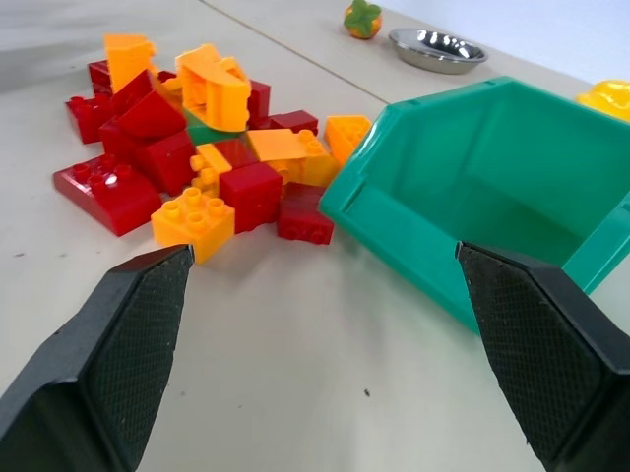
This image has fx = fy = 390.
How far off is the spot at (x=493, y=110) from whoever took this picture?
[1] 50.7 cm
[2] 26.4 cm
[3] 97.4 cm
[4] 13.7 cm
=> 2
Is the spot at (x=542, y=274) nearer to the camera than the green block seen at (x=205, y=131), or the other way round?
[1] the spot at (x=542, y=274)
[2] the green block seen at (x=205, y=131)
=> 1
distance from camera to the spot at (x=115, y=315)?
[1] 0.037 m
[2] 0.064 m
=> 2
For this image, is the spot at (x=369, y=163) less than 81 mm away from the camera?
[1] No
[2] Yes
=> 1
